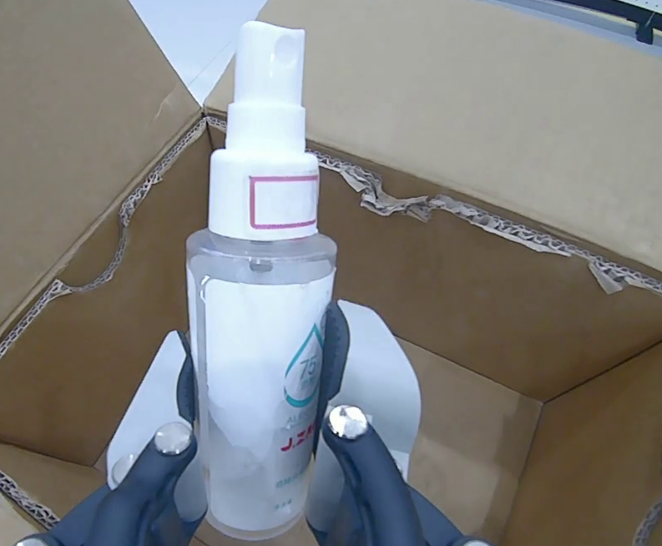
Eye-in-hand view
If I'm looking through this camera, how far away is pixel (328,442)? 8.0 centimetres.
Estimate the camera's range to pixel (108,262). 20.5 centimetres.
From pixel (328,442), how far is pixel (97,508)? 4.6 centimetres.
